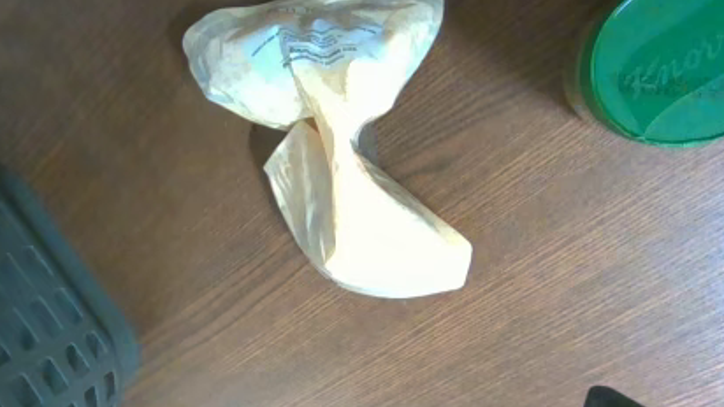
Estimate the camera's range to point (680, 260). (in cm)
32.7 cm
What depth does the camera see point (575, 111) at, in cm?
32.2 cm
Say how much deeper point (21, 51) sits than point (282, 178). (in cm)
5.5 cm
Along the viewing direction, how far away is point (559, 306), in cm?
34.4 cm
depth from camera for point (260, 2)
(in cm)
34.2 cm
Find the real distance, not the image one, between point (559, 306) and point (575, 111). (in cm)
11.1 cm
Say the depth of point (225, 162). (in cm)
36.7 cm
